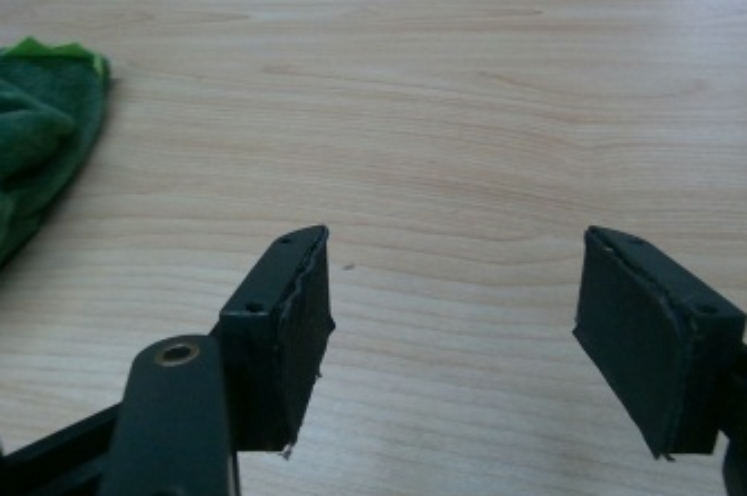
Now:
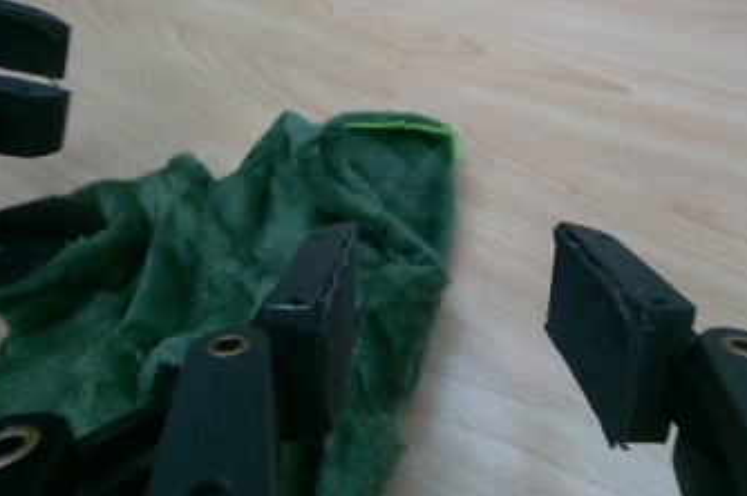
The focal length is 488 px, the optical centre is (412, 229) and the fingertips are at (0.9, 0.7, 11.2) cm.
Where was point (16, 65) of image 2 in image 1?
out of view
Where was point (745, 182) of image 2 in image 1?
[312, 46]
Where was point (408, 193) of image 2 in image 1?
[58, 93]
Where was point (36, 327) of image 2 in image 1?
out of view
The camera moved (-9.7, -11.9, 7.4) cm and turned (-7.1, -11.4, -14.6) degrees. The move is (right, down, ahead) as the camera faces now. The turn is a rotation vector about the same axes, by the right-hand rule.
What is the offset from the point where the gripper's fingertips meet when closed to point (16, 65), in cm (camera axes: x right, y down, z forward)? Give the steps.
Match in image 1: out of view, so can't triangulate
Estimated depth ≈ 17.3 cm
Right of the camera ≈ -14.2 cm
Down from the camera ≈ -5.9 cm
Offset = (right, down, depth) - fingertips = (-14.2, -5.9, 17.3) - (0.9, 0.7, 11.2) = (-15.1, -6.6, 6.1) cm
Would closing now pinch that exact spot? no
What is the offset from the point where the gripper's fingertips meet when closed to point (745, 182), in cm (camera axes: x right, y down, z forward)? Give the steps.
Match in image 1: (312, 46)
Lens distortion: small
With the camera's turn undone = (312, 46) rotated by (7.1, 11.4, 14.6) degrees = (466, -32)
Shift in x = 466 - 745 = -279 px
Pixels from centre = 466 - 412 = 54 px
Depth = (focal length · move right - pixels from centre · move ahead) / shift = (488 · (-9.7) - 54 · 7.4) / (-279) = (-4733.6 - 399.6) / (-279) = -5133.2 / (-279) = 18.4 cm
Right of the camera = (x - centre x) · depth / focal length = (745 - 412) · 18.4 / 488 = 12.6 cm
Down from the camera = (y - centre y) · depth / focal length = (182 - 229) · 18.4 / 488 = -1.8 cm
Offset = (right, down, depth) - fingertips = (12.6, -1.8, 18.4) - (0.9, 0.7, 11.2) = (11.7, -2.5, 7.2) cm
Would closing now pinch that exact spot? no
